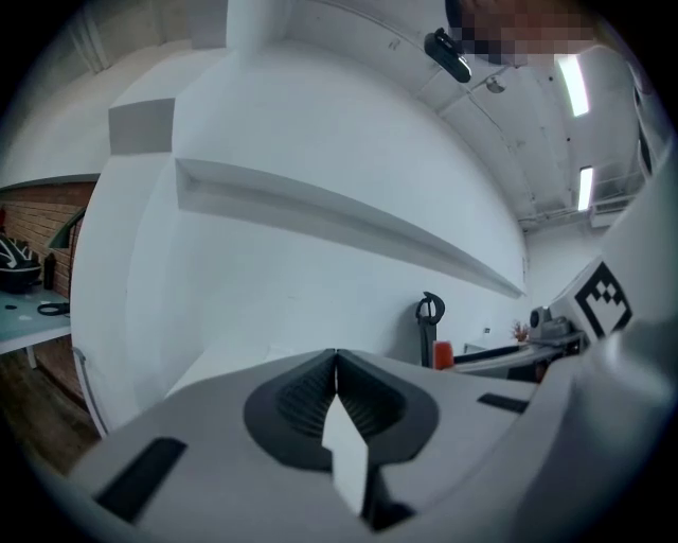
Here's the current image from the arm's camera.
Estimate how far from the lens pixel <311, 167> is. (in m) approximately 0.549 meters
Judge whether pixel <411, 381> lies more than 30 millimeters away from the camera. yep
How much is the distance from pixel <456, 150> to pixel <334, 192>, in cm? approximately 156.7 centimeters
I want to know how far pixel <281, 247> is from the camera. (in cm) approximately 63.8 centimeters
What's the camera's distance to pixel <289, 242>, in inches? approximately 25.7 inches
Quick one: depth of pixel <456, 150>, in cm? approximately 113.2 centimeters
